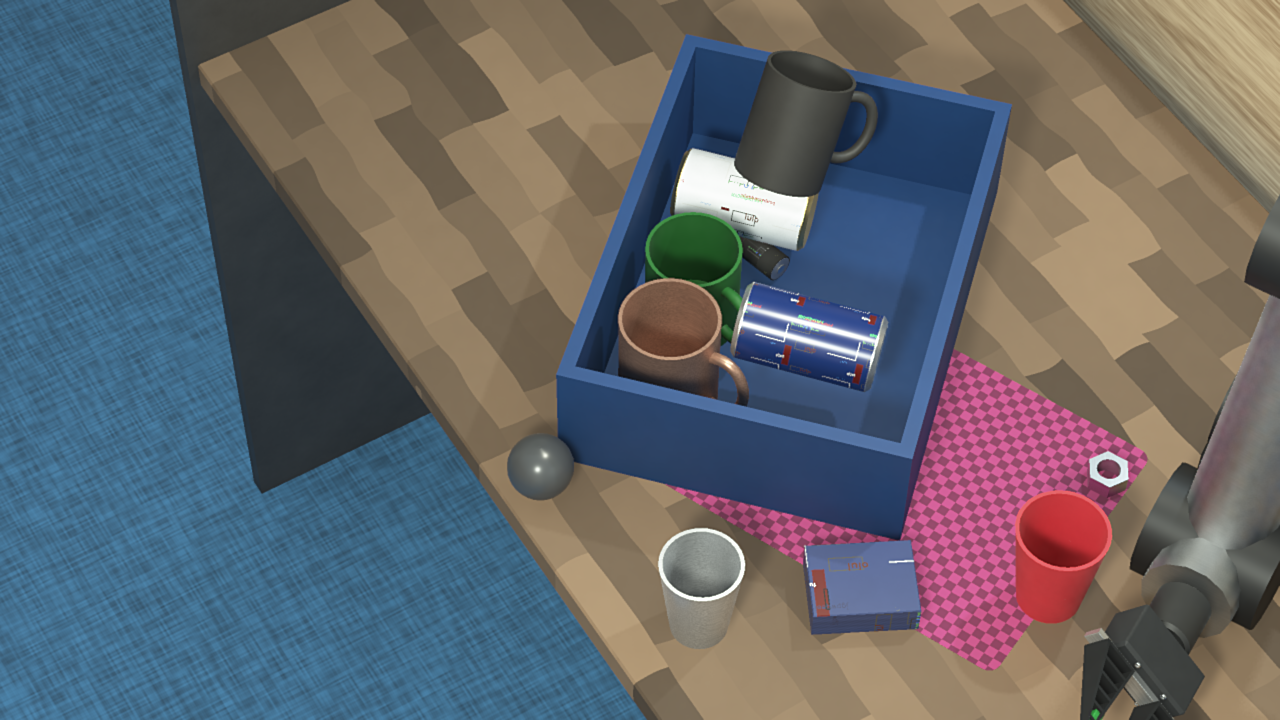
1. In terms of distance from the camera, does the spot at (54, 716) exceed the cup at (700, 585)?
Yep.
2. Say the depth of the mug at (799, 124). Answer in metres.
2.43
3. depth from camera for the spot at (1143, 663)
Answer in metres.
2.21
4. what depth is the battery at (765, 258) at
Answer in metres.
2.54
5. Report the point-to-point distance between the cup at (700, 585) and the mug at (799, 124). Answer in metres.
0.41
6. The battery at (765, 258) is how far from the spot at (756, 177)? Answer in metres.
0.10
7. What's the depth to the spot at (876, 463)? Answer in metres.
2.31
